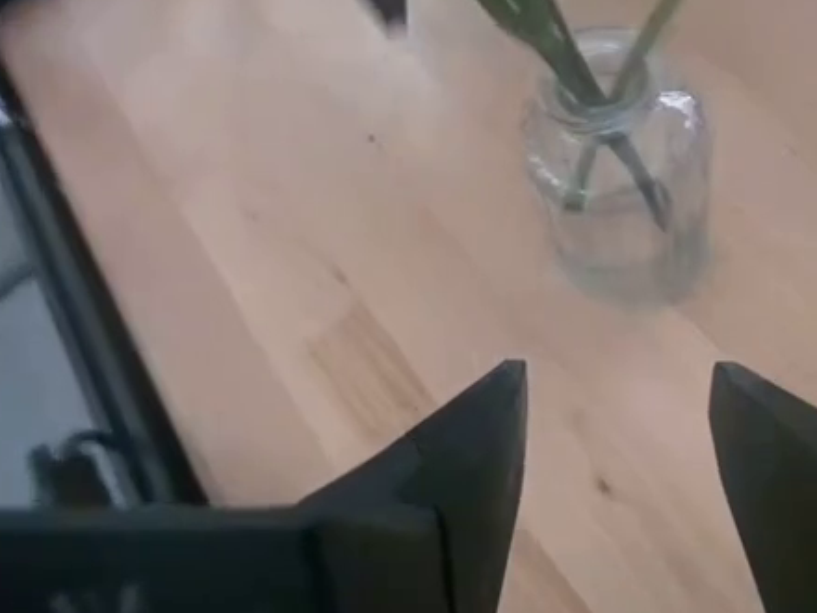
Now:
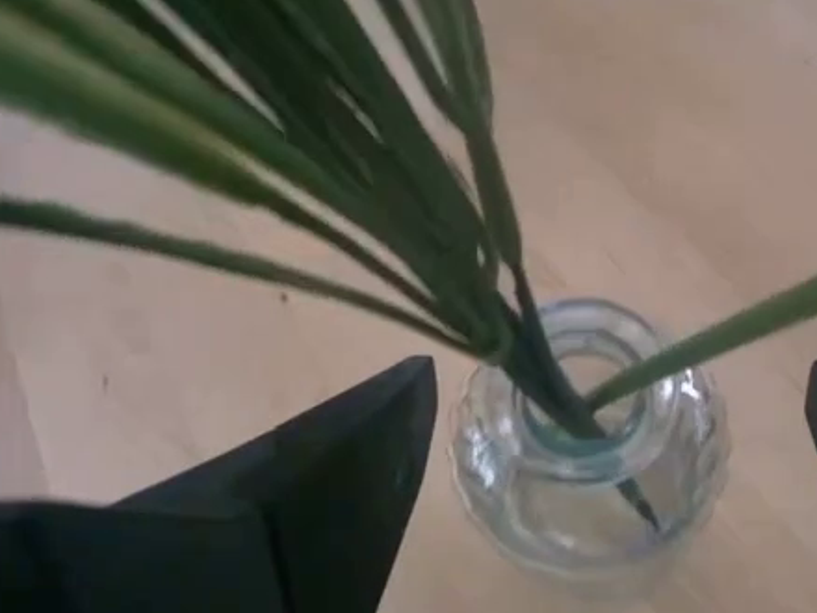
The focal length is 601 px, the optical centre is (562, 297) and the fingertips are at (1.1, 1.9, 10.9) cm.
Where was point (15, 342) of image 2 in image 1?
[178, 195]
